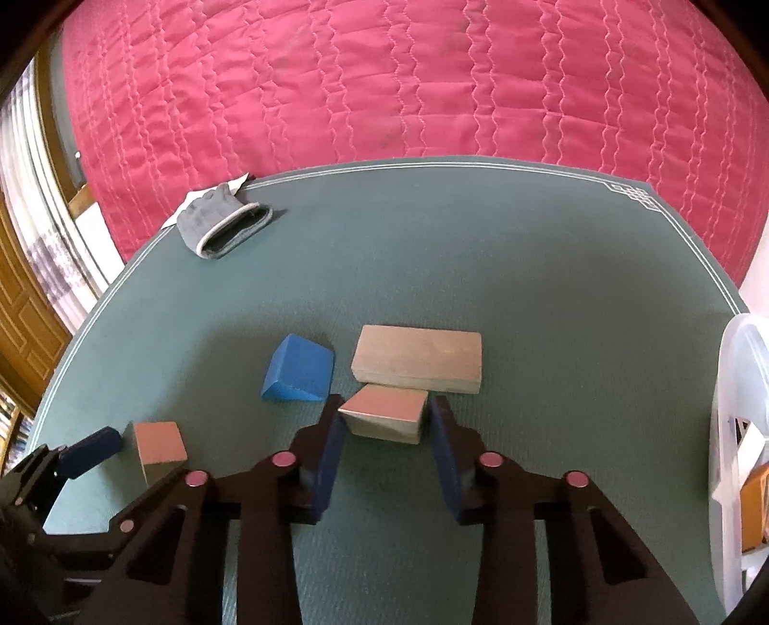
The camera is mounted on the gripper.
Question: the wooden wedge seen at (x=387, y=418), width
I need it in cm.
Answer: 3.2 cm wide.

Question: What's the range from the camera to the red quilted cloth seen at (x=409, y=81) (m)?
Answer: That's 0.290 m.

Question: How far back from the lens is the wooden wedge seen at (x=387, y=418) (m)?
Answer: I'd estimate 0.109 m.

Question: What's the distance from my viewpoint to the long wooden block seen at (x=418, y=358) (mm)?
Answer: The long wooden block seen at (x=418, y=358) sits about 133 mm away.

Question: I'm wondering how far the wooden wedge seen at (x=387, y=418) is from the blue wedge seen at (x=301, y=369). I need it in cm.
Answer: Just about 5.3 cm.

